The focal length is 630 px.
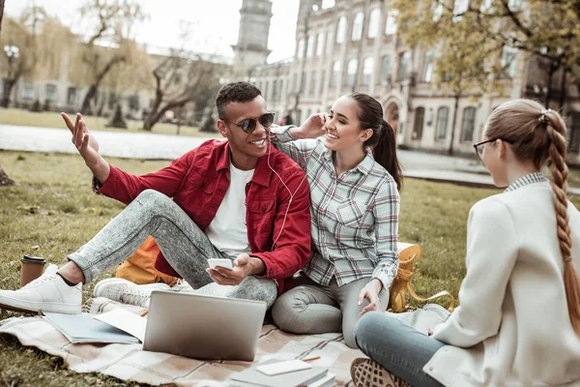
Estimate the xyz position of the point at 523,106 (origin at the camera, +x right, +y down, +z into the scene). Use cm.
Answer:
(91, -34, 244)

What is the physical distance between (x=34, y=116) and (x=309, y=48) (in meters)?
24.5

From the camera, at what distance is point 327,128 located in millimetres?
3852

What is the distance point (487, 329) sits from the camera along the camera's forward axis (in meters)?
2.33

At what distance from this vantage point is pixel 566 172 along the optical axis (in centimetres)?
233

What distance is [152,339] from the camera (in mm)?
3115

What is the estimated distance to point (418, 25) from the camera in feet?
50.2

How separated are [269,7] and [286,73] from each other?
2092 centimetres

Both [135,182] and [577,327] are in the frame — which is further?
[135,182]

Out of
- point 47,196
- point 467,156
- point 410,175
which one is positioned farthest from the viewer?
point 467,156

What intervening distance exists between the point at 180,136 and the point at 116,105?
6.23 m

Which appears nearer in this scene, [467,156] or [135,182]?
[135,182]

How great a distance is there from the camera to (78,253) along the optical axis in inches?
132

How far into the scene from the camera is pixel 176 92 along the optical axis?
1666 inches

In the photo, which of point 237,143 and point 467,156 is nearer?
point 237,143

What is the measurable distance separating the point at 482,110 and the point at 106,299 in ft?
98.9

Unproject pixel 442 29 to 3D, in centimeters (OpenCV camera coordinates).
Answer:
(365, -393, 1501)

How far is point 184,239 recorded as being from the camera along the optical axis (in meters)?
3.71

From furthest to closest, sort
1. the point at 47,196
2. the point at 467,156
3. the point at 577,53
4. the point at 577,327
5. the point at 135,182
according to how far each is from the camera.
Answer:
the point at 467,156
the point at 577,53
the point at 47,196
the point at 135,182
the point at 577,327

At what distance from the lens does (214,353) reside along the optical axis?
3119 mm

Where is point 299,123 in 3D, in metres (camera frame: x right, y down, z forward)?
(0.85, -6.47, 57.75)

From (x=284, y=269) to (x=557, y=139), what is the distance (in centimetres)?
170

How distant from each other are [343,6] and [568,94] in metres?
21.8
